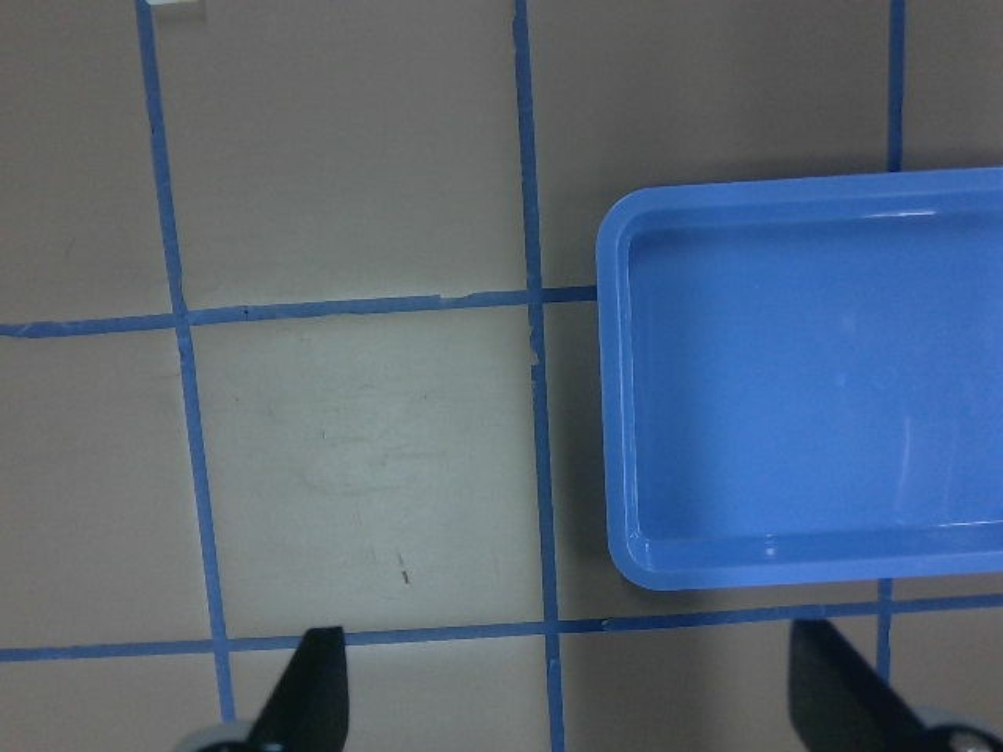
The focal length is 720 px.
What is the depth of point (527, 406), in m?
0.502
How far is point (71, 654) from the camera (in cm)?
53.1
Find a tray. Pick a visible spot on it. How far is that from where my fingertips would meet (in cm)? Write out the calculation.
Where the fingertips would meet: pixel (561, 638), depth ≈ 16.0 cm
Tray: pixel (817, 392), depth ≈ 49.8 cm
Forward = object depth − fingertip depth = 49.8 − 16.0 = 33.8 cm
Right of the fingertips ≈ 20.0 cm
Down from the fingertips ≈ -4.6 cm
Distance = √(forward² + right² + down²) = √(33.8² + 20.0² + (-4.6)²) = 39.5 cm
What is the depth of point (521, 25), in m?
0.467
